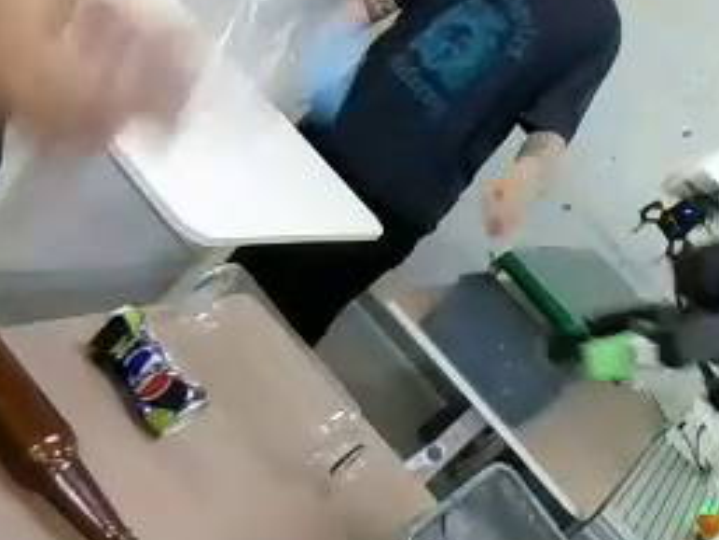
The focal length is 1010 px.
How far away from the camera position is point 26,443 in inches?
29.08

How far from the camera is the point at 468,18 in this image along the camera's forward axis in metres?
1.835

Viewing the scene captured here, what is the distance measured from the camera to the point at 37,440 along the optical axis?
74.3 cm

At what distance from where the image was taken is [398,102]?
187.6 cm

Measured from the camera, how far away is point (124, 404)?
966mm

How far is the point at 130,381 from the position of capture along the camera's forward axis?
95.6cm

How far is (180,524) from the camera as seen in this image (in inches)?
33.94

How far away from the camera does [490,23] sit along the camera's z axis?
5.998ft
